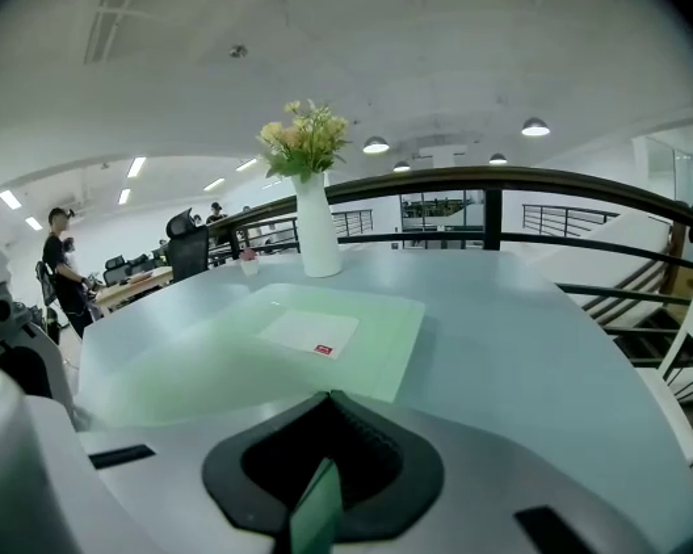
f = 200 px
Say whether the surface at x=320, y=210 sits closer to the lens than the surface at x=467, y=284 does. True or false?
false
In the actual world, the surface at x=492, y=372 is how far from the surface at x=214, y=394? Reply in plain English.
Around 242mm, point to point.
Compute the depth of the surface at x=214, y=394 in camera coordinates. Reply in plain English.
Roughly 126mm.
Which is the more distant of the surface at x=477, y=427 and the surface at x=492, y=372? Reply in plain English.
I think the surface at x=492, y=372.
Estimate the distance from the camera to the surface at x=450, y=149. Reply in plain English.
Estimated at 4751mm.
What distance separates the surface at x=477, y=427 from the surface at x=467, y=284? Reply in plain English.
281mm
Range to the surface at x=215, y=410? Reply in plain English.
116mm or so.
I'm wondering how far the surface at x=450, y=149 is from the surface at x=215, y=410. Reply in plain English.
Looks like 6635mm.
